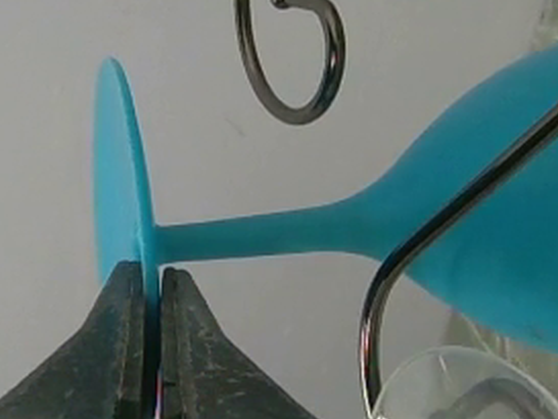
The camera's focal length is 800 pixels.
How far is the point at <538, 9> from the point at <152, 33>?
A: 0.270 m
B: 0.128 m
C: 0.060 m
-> A: 0.270 m
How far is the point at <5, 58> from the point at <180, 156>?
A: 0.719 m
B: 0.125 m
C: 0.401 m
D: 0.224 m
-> B: 0.125 m
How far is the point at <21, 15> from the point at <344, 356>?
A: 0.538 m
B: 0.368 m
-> B: 0.368 m
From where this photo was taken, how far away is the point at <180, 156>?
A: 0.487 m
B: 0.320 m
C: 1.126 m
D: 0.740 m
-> A: 0.487 m
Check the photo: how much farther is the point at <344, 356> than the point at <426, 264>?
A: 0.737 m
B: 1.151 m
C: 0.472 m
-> C: 0.472 m
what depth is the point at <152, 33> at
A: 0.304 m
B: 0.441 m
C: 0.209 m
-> B: 0.441 m
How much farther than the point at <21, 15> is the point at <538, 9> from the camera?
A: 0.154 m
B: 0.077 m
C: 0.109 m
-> A: 0.154 m
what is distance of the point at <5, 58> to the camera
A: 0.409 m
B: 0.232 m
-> A: 0.409 m
